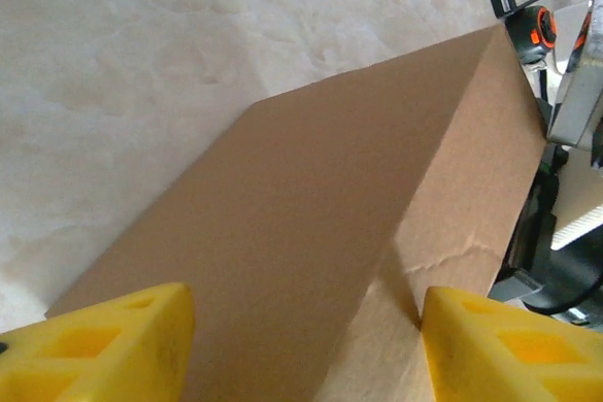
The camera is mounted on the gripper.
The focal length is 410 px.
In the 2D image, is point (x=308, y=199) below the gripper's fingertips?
No.
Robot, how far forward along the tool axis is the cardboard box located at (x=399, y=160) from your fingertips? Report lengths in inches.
It's 1.4 inches.
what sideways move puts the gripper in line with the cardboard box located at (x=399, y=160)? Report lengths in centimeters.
2.6 centimeters right or so.
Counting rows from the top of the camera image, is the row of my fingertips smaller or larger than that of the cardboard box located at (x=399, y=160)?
The row number is larger for the fingertips.
